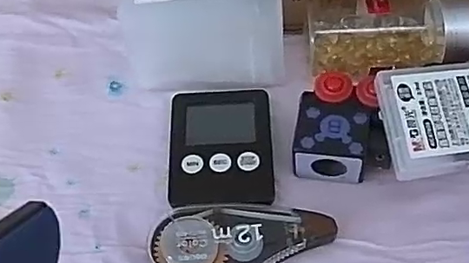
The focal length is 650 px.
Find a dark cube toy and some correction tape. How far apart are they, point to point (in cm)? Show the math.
Dark cube toy: pixel (333, 137), depth: about 30.3 cm
Correction tape: pixel (236, 246), depth: about 28.4 cm
Gap in the image plane: about 6.5 cm
Depth gap = 30.3 - 28.4 = 1.9 cm
Distance = sqrt(gap in the image plane^2 + depth gap^2) = sqrt(6.5^2 + 1.9^2) = 6.8 cm
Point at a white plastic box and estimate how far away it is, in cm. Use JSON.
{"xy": [201, 29], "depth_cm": 31.7}
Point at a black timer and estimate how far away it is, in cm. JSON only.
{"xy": [221, 146], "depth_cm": 32.2}
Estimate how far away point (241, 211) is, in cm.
29.7
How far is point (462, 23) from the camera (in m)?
0.334
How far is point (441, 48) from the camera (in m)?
0.336
